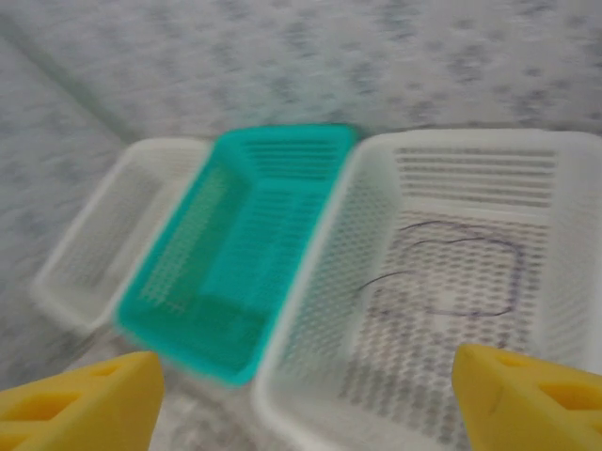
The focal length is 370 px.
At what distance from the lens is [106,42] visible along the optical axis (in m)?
0.541

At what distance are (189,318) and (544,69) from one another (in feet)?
1.808

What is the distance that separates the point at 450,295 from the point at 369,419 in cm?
16.2

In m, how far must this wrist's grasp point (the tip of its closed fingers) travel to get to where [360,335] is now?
0.365

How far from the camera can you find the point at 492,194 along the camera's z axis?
43.3 cm

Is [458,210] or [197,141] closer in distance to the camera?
[458,210]

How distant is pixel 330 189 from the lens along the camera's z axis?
0.447 meters

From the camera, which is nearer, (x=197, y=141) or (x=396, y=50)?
(x=396, y=50)

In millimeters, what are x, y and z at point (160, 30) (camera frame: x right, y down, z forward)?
(-188, -259, 482)

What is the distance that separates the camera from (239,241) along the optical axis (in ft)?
2.029

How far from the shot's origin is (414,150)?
17.36 inches

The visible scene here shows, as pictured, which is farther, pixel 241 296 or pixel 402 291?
pixel 241 296

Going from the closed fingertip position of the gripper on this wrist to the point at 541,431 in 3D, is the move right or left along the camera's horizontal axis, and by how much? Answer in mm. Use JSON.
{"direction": "right", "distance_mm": 39}

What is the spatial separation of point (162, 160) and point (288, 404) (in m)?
0.573

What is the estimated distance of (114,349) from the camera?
0.620m

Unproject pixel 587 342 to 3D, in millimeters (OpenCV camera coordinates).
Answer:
(206, 84, 262)

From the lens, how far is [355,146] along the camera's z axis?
0.477 m

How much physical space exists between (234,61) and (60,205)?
45.2 cm

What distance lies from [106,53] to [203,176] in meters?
0.238

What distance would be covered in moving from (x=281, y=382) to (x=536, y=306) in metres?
0.271

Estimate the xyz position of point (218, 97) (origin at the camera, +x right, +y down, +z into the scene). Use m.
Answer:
(-0.129, -0.198, 0.563)

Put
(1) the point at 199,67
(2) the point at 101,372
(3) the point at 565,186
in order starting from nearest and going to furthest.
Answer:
(2) the point at 101,372
(3) the point at 565,186
(1) the point at 199,67

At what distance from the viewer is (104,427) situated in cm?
6.9

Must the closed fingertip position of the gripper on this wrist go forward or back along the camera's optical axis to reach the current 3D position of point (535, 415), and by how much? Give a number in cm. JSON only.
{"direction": "back", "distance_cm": 3.1}

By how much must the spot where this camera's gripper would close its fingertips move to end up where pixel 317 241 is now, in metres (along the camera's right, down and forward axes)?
(0.016, -0.018, 0.322)

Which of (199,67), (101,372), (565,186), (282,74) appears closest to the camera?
(101,372)

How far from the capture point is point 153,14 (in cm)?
46.2
